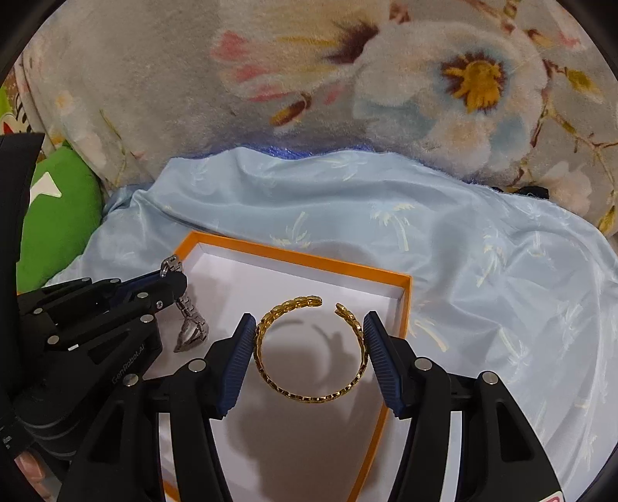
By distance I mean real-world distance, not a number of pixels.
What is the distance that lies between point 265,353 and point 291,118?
0.23m

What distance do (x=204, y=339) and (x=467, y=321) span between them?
0.21 metres

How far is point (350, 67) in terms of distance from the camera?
0.17 meters

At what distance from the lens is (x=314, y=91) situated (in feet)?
0.65

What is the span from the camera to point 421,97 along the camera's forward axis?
0.17 metres

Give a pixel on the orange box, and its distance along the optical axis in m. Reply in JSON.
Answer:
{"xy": [294, 258], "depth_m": 0.193}

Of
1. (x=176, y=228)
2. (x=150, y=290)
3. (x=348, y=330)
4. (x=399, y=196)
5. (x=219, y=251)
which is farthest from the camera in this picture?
(x=176, y=228)

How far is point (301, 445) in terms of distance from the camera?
12.1 cm

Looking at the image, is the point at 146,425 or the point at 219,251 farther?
the point at 219,251

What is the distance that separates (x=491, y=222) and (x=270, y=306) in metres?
0.21

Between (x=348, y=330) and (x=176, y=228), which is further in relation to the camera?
(x=176, y=228)

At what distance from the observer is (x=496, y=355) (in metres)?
0.13

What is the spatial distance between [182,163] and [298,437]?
32.4cm

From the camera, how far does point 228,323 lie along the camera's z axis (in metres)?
0.18

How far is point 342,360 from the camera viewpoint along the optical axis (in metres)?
0.16

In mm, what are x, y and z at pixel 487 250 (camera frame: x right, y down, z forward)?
(149, -8, 161)

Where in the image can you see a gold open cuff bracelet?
[309,396]

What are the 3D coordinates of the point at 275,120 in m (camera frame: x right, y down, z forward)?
(-0.039, -0.155, 0.232)

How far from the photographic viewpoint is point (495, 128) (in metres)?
0.17
